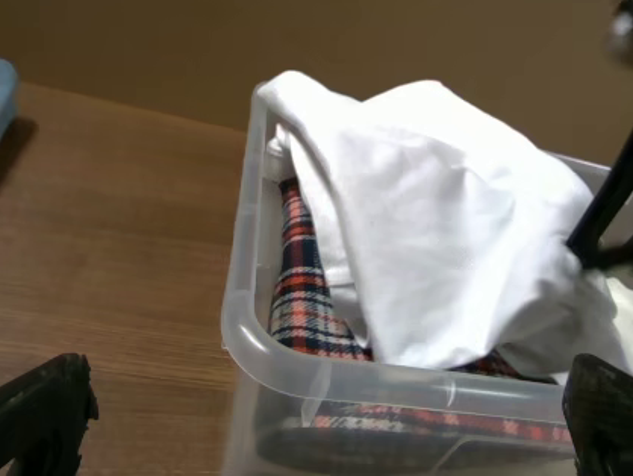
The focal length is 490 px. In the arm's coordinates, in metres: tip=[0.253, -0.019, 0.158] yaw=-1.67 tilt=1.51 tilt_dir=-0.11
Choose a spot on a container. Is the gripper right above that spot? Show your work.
Container: at (299, 376)
Where the gripper would land: below the image
Gap right in the image ≈ 0.004 m
Gap up in the image ≈ 0.038 m
Image right, in the arm's axes = (cos(yaw), sin(yaw)) = (cos(-1.67), sin(-1.67)) = (-0.099, -0.995)
Image up, in the arm's axes = (-sin(yaw), cos(yaw)) = (0.995, -0.099)
Move = gap right · image right + gap up · image up = 0.004 · (-0.099, -0.995) + 0.038 · (0.995, -0.099) = (0.037, -0.008) m
Target = tip + move = (0.253, -0.019) + (0.037, -0.008) = (0.290, -0.027) m
Length of the move = √(0.037² + (-0.008)²) = 0.038 m
Lined up (within 0.02 m)? 0.038 ≥ 0.02, so no
